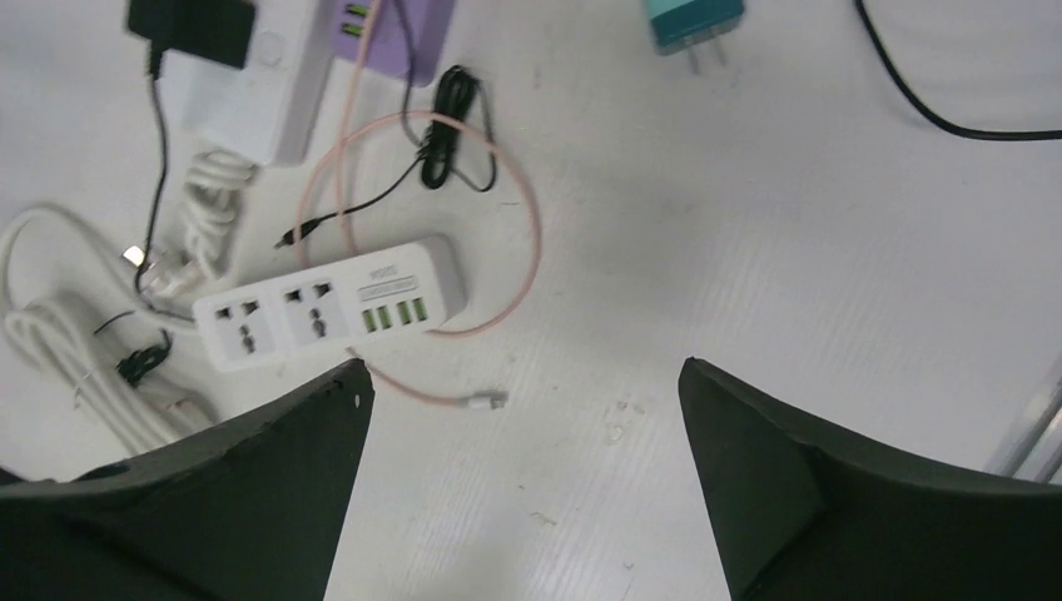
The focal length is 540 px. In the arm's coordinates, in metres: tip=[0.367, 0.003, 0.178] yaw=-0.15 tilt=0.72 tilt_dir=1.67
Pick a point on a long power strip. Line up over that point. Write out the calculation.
Long power strip: pixel (381, 294)
Spot straight below the gripper: (593, 285)
Error right in the image ≈ -0.111 m
Error up in the image ≈ -0.004 m
Image right, in the arm's axes = (cos(yaw), sin(yaw)) = (cos(-0.15), sin(-0.15)) = (0.989, -0.149)
Image up, in the arm's axes = (-sin(yaw), cos(yaw)) = (0.149, 0.989)
Move = error right × image right + error up × image up = -0.111 × (0.989, -0.149) + (-0.004) × (0.149, 0.989) = (-0.110, 0.013) m
Target = tip + move = (0.367, 0.003) + (-0.110, 0.013) = (0.257, 0.016) m
Distance to move = √((-0.110)² + 0.013²) = 0.111 m
Lined up before moving (within 0.02 m)? 0.111 ≥ 0.02, so no
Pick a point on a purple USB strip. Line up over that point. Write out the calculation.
Purple USB strip: pixel (388, 56)
Spot straight below the gripper: (593, 285)
Error right in the image ≈ -0.101 m
Error up in the image ≈ 0.118 m
Image right, in the arm's axes = (cos(yaw), sin(yaw)) = (cos(-0.15), sin(-0.15)) = (0.989, -0.149)
Image up, in the arm's axes = (-sin(yaw), cos(yaw)) = (0.149, 0.989)
Move = error right × image right + error up × image up = -0.101 × (0.989, -0.149) + 0.118 × (0.149, 0.989) = (-0.082, 0.132) m
Target = tip + move = (0.367, 0.003) + (-0.082, 0.132) = (0.285, 0.135) m
Distance to move = √((-0.082)² + 0.132²) = 0.155 m
Lined up before moving (within 0.02 m)? 0.155 ≥ 0.02, so no
